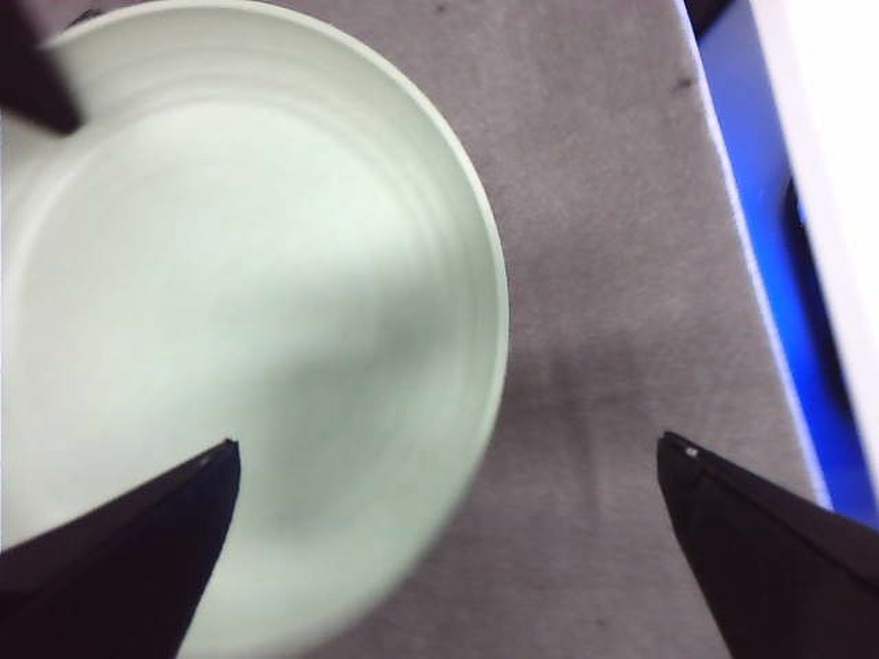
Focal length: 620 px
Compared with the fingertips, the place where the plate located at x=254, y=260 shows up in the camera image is higher.
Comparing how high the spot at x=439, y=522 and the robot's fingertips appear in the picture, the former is lower.
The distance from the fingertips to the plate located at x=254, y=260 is 122 millimetres.
